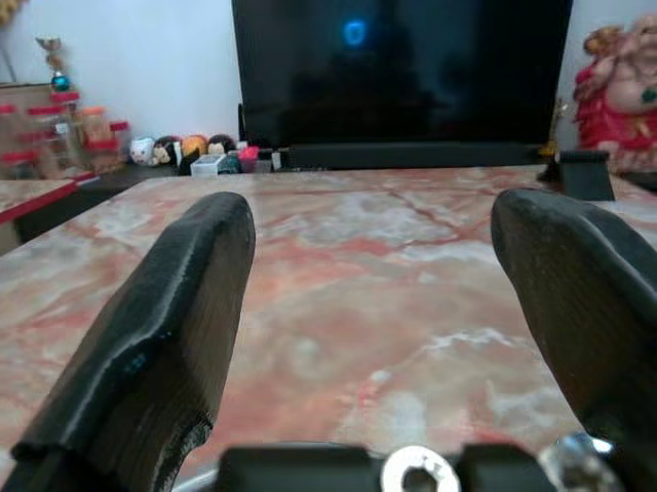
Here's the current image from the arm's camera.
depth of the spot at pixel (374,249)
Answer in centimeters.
45.2 centimeters
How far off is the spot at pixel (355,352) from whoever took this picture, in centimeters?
29.6 centimeters
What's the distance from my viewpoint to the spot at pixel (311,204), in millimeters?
610 millimeters
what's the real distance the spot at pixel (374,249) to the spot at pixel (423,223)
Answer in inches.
3.8 inches
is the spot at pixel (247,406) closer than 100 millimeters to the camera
no
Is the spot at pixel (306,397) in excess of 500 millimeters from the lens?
no
